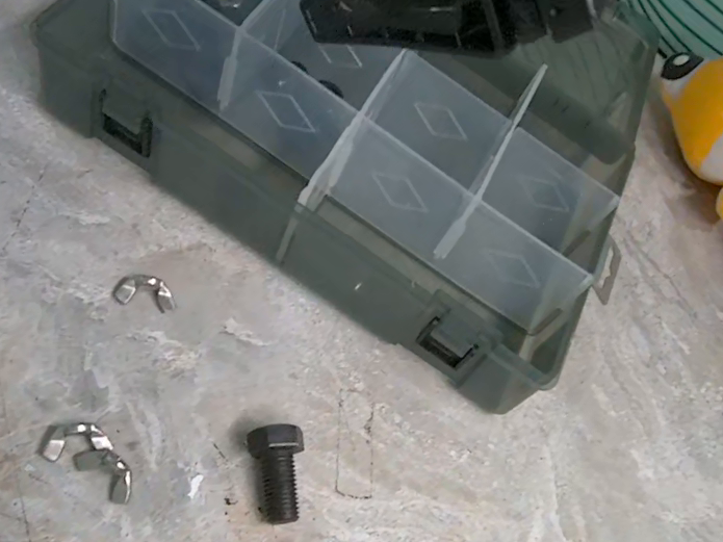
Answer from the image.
For the point at <563, 319> and the point at <51, 437>, whose distance to the camera is larger? Comparing how far the point at <563, 319> and the point at <51, 437> are from the camera, the farther is the point at <563, 319>.
Range to the point at <238, 127>? In camera coordinates, the point at <238, 127> has a depth of 15.5 in.
At what distance from the camera does the point at <540, 416> appear? The depth of the point at <540, 416> is 15.4 in.
Estimate the distance from the camera to the point at <552, 177>. Along the camera's viewing axis, the point at <552, 177> is 16.4 in out.
The point at <567, 333>: more than 20 in from the lens or not? (Y/N) N
How far is the point at <4, 506> from where the picture was taken? From where the picture was taken, the point at <4, 506> is about 10.5 in away.
Tell me how far it is between the point at <4, 506> and the point at <540, 416>. The Euclidean distance from the point at <4, 506> to the point at <540, 416> measures 10.8 in.
